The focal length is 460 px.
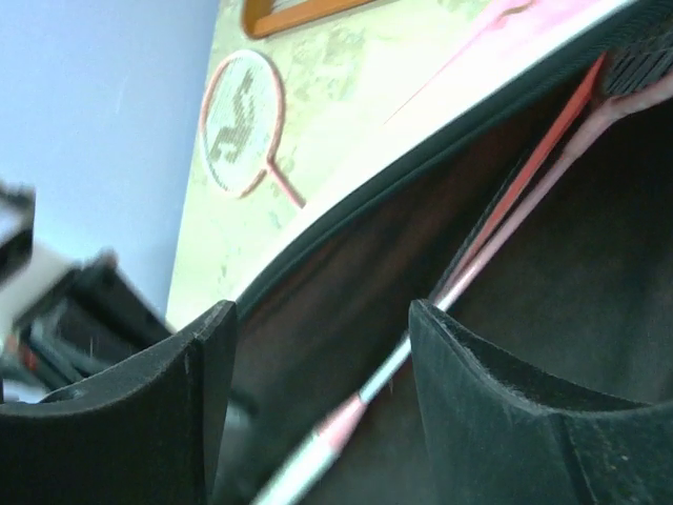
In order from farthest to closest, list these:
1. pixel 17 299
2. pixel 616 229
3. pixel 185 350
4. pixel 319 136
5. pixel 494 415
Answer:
pixel 319 136
pixel 616 229
pixel 17 299
pixel 185 350
pixel 494 415

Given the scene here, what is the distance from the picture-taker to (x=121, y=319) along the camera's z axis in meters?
0.26

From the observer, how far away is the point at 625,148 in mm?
273

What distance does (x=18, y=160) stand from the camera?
26.01 inches

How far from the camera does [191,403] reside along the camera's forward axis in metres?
0.09

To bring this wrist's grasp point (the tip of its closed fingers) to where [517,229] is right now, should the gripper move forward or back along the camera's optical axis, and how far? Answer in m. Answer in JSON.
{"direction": "forward", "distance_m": 0.156}

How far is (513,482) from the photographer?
0.07 metres

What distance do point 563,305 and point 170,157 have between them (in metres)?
0.70

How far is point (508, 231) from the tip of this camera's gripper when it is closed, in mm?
198

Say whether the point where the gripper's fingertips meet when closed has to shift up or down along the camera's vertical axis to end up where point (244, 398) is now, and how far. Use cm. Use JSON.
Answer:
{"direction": "down", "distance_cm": 6.8}

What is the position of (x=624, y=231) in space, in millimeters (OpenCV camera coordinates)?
(171, -12, 273)

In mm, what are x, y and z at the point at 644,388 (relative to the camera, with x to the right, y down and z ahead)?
(177, 78, 262)

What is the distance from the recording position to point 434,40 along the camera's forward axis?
414 mm

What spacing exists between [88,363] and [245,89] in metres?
0.52

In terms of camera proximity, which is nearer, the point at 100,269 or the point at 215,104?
the point at 100,269

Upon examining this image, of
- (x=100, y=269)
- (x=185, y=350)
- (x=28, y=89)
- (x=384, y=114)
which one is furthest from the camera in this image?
(x=28, y=89)

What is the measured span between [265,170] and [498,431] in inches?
22.02

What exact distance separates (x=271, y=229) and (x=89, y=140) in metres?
0.37

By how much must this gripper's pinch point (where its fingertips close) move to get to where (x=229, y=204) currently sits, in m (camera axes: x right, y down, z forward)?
(-0.153, -0.088, 0.524)

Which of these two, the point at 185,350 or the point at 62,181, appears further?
the point at 62,181

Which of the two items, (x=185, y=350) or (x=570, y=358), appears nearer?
(x=185, y=350)

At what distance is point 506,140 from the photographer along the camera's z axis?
298mm

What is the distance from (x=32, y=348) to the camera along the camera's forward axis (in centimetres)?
23.0

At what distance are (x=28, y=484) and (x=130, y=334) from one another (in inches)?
8.96

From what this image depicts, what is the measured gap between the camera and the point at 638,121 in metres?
0.27

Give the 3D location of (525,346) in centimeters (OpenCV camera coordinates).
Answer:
(12.4, 6.2, 30.0)
